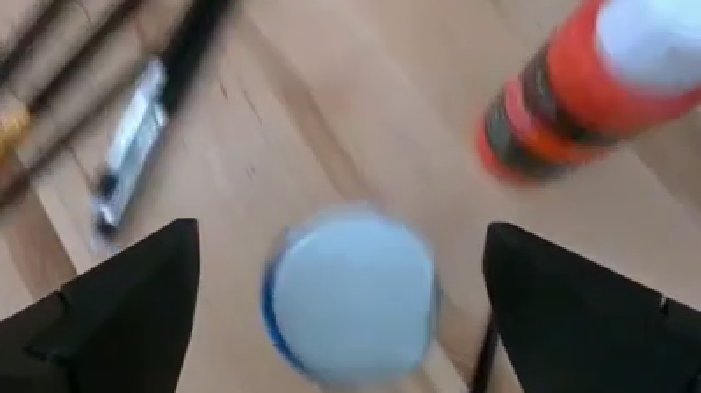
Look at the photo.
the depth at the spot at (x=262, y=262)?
around 19.1 centimetres
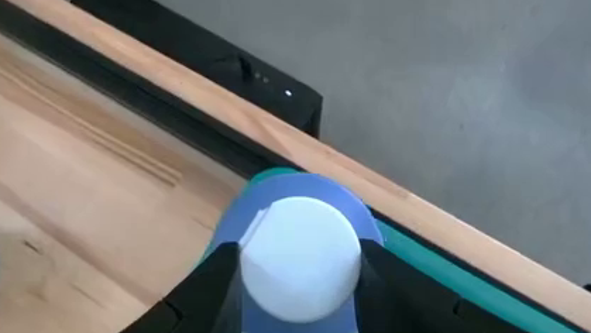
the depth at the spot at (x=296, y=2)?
around 130.6 centimetres
